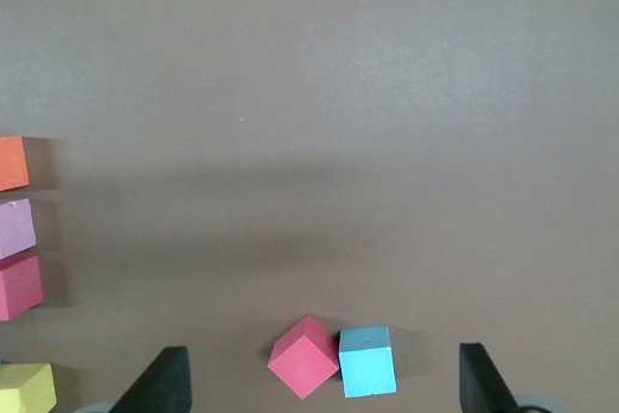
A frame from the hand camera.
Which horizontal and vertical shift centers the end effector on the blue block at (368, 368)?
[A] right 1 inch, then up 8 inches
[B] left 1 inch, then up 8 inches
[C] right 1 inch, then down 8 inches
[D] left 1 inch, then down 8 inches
[C] right 1 inch, then down 8 inches
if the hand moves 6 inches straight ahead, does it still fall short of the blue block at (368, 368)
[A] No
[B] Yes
[B] Yes
